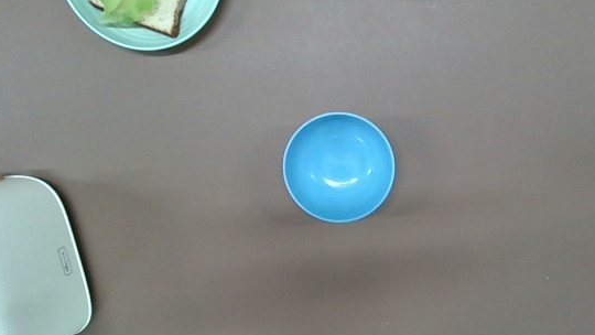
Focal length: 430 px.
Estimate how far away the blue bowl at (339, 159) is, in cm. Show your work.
Physical span ≈ 13.5 cm
Edges: (283, 167), (395, 167)
Span in the image = 395 - 283 = 112 px
Distance from the camera = focal length × physical span / span in the image = 430 × 13.5 / 112 = 51.8 cm
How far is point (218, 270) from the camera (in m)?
0.597
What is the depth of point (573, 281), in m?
0.596
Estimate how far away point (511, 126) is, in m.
0.552
